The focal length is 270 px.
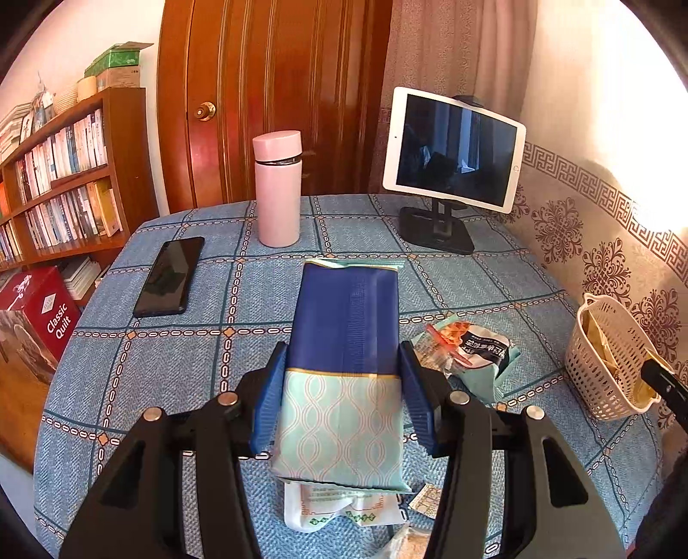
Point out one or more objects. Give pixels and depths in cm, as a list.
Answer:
- pink flask (277,189): 32.9 cm
- phone (170,275): 30.3 cm

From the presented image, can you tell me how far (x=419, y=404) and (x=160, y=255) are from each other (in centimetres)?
40.6

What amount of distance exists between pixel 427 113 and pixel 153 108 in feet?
3.10

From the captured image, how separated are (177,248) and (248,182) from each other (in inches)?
25.54

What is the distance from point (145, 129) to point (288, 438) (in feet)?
3.55

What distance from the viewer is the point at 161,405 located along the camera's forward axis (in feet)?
0.58

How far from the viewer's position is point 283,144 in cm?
29.2

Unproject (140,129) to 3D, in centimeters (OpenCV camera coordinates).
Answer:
(-70.7, -53.7, 60.7)

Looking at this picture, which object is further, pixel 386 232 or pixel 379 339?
pixel 386 232

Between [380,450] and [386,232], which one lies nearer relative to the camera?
[380,450]

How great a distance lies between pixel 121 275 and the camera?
30.0 cm

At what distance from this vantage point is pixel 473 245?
435 mm

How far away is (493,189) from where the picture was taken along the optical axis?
0.37 metres

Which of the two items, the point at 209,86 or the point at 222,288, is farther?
the point at 209,86

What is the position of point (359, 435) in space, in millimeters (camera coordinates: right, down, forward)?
(7, 61, 92)

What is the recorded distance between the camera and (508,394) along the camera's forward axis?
214 millimetres

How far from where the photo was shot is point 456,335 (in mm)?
256

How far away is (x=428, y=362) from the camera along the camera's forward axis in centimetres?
21.4
